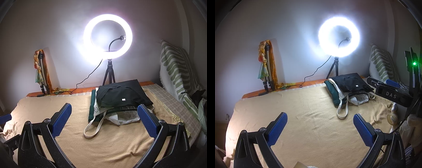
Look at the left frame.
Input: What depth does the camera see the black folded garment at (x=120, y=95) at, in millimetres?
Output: 326
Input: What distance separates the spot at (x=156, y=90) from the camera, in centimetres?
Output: 47.9
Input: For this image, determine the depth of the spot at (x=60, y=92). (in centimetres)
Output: 50.3
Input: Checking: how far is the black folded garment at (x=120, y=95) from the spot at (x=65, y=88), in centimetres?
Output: 41.9
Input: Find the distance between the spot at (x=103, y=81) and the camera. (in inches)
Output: 22.2
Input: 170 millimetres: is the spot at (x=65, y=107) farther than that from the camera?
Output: no
